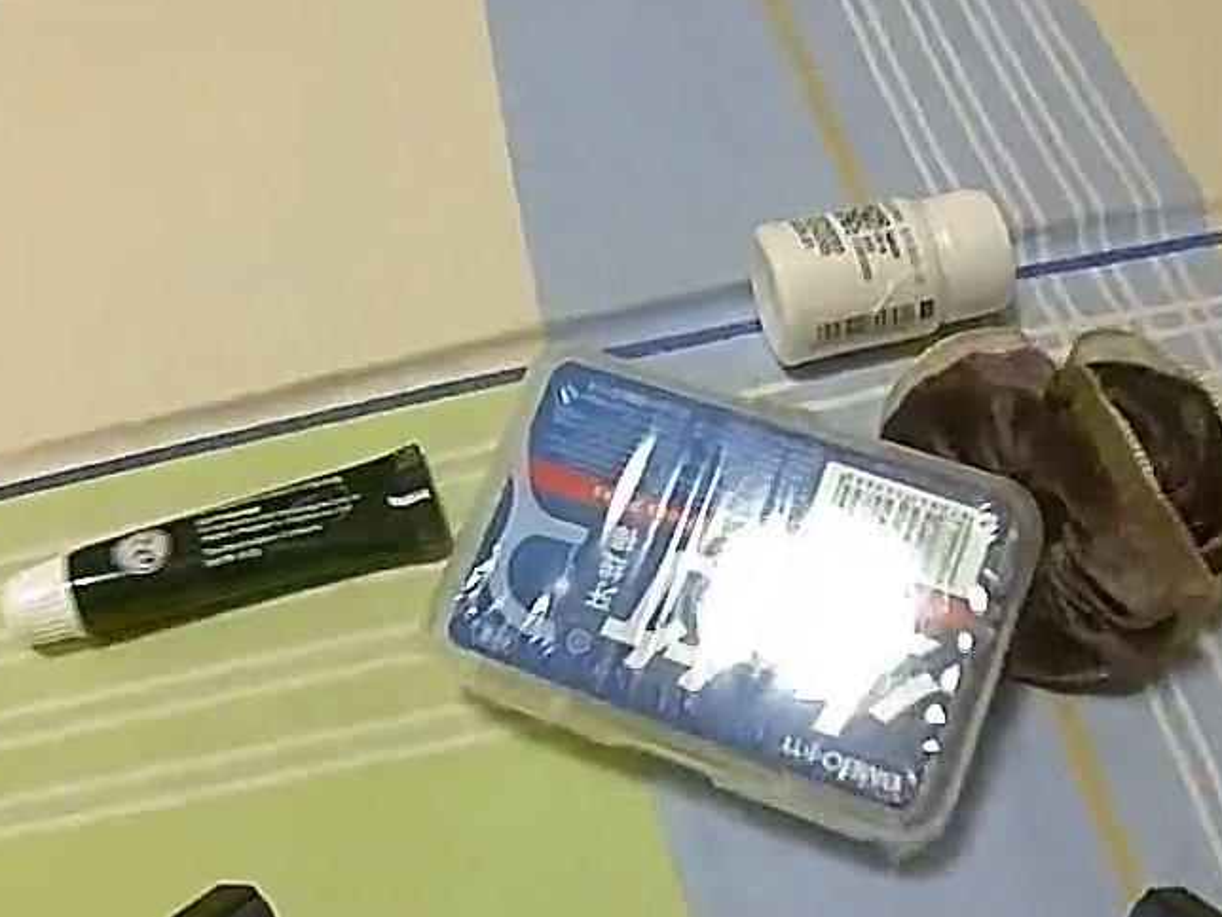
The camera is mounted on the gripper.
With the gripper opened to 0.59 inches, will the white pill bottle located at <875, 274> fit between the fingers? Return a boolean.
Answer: false
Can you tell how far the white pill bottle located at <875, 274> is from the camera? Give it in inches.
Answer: 10.2 inches
